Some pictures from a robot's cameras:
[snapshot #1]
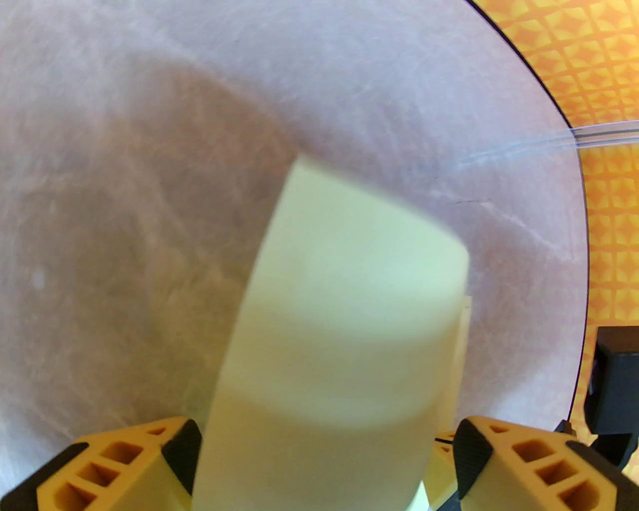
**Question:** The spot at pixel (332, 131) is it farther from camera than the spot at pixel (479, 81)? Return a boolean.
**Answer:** false

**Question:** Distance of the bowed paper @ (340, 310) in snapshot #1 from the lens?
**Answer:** 0.132 meters

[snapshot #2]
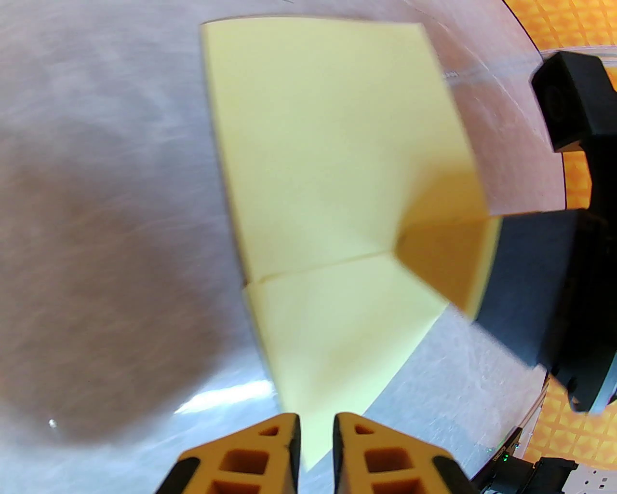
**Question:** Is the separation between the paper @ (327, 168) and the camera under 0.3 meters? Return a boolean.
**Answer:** true

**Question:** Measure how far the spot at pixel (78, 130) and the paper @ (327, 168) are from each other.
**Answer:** 0.092 meters

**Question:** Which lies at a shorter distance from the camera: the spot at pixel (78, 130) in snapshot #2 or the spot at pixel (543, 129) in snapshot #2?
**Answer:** the spot at pixel (78, 130) in snapshot #2

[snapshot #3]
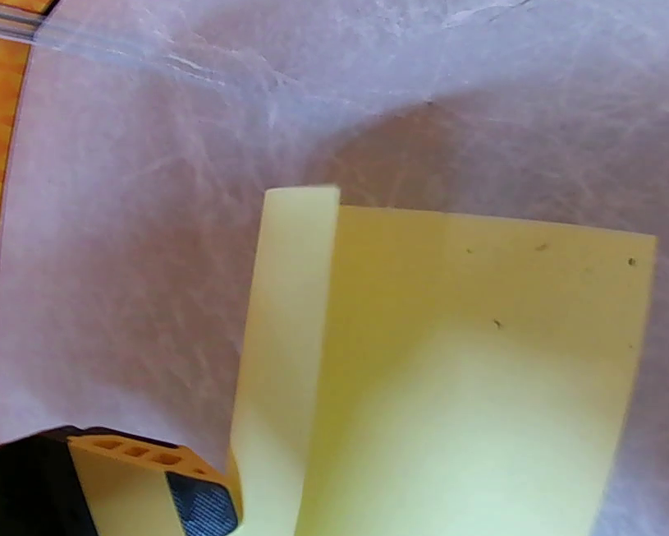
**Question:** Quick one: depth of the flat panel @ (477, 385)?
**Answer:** 0.140 meters

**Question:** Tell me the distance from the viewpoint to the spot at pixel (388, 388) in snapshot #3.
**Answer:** 0.161 meters

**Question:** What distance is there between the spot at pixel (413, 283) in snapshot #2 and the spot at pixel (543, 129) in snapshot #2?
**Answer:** 0.418 meters

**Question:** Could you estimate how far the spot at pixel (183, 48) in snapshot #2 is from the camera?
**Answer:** 0.088 meters

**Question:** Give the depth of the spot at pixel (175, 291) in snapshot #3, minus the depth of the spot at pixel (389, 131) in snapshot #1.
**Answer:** 0.099 meters

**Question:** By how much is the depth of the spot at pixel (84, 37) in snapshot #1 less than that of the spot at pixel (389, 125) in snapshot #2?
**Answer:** 0.061 meters

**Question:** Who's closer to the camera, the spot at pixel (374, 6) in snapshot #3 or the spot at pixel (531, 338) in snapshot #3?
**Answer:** the spot at pixel (531, 338) in snapshot #3

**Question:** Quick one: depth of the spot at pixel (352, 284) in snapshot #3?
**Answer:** 0.174 meters

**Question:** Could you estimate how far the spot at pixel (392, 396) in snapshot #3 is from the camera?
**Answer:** 0.159 meters

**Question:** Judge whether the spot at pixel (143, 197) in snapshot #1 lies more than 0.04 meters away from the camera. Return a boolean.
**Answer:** true

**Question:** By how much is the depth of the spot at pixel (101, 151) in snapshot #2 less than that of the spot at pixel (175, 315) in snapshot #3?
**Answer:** 0.167 meters

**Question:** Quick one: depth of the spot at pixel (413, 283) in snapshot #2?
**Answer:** 0.147 meters

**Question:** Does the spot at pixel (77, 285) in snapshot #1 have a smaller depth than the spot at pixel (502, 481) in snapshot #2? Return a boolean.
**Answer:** true

